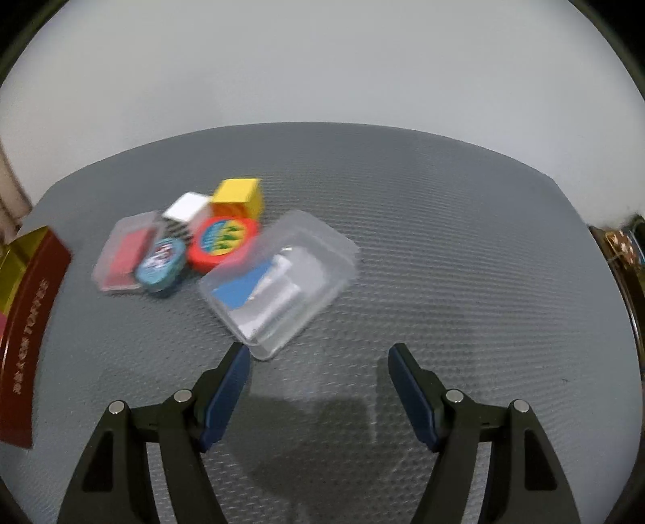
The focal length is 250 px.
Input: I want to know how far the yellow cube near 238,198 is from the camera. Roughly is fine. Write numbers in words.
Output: Sixteen centimetres.
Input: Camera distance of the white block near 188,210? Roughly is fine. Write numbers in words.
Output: Fifteen centimetres.
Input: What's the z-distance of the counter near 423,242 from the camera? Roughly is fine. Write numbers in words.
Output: Eighteen centimetres.
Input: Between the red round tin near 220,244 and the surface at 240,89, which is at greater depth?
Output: The surface at 240,89.
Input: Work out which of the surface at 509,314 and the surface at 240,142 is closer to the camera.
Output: The surface at 509,314.
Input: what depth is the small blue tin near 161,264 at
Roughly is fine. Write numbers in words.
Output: Fourteen centimetres.
